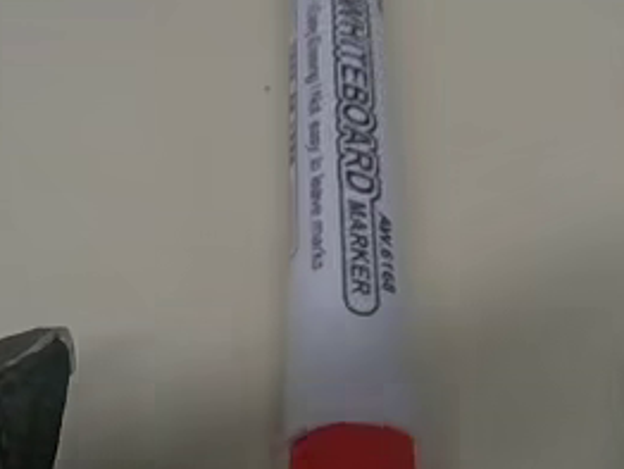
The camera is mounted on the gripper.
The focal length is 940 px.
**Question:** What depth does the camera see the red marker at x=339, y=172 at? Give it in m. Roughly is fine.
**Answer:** 0.12 meters

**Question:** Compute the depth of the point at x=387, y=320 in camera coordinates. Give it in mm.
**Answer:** 109 millimeters

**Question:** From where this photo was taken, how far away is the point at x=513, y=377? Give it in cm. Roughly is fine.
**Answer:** 12 centimeters

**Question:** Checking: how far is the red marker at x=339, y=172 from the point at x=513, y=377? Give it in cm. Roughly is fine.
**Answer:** 3 centimeters

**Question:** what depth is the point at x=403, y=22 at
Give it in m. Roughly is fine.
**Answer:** 0.16 meters

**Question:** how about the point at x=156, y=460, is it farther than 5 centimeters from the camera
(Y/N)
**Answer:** Y

